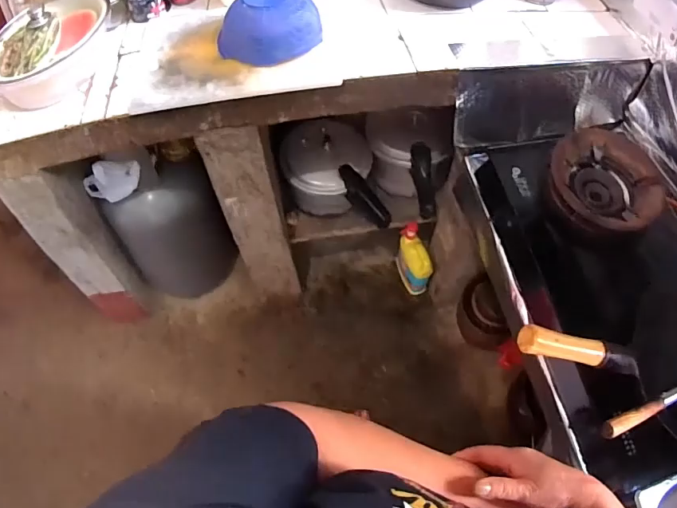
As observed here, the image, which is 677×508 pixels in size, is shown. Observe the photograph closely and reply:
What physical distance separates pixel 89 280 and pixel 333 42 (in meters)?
0.997

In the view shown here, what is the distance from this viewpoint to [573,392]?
73.9 cm

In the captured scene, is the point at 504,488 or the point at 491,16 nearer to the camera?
the point at 504,488

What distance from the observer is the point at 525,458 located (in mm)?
427

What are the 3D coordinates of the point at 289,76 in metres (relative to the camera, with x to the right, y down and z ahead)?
(-0.094, -0.314, 0.842)

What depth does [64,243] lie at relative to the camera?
113.5cm

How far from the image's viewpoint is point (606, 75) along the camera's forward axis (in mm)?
951

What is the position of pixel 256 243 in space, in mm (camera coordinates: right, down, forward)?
(-220, -25, 1307)

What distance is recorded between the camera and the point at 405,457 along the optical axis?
0.423m

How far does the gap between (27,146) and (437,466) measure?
3.049 ft

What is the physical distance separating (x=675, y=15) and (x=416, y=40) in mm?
591

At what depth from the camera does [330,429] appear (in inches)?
15.80

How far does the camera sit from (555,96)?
0.970m

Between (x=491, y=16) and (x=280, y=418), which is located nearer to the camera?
(x=280, y=418)

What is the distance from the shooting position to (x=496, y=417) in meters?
1.411

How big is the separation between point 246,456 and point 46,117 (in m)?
0.847

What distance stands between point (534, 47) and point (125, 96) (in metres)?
0.918

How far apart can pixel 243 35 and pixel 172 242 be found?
0.696m

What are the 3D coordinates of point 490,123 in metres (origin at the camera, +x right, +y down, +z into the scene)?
(0.331, -0.283, 1.008)

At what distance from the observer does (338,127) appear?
4.123ft
